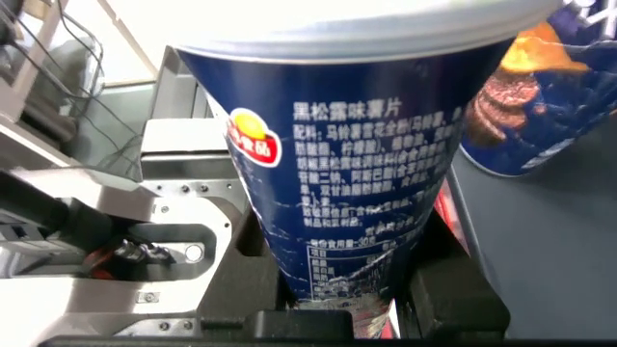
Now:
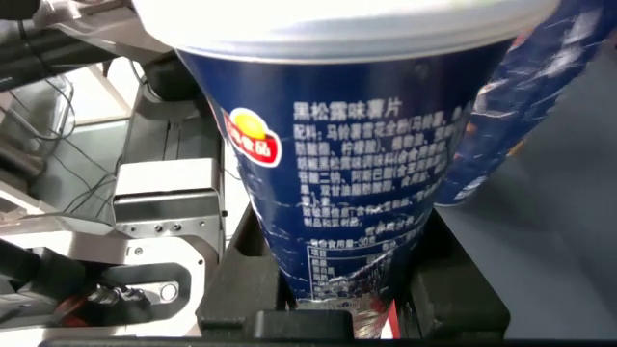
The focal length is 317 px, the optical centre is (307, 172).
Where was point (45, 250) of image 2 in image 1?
[74, 200]
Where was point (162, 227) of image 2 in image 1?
[189, 187]
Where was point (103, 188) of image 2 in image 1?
[131, 150]
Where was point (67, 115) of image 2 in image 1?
[97, 76]
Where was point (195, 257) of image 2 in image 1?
[221, 220]
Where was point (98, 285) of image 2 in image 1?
[125, 240]
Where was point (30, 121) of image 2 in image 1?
[62, 81]
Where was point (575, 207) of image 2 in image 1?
out of view
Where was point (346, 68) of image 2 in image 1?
on the gripper
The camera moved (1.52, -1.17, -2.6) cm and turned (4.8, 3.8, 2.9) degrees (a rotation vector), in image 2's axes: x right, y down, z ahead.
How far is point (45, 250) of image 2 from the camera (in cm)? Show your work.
In image 1: (74, 200)
Lens distortion: small
Without the rotation = (74, 200) rotated by (-4.8, -3.8, -2.9) degrees = (39, 242)
Shift in y = 242 - 250 = -8 px, too small to triangulate
Depth by eye: about 27.5 cm
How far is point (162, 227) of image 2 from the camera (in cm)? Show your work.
In image 1: (189, 187)
Lens distortion: small
Without the rotation = (189, 187) rotated by (-4.8, -3.8, -2.9) degrees = (165, 221)
Shift in y = 221 - 227 = -6 px, too small to triangulate
Depth by eye: about 43.1 cm
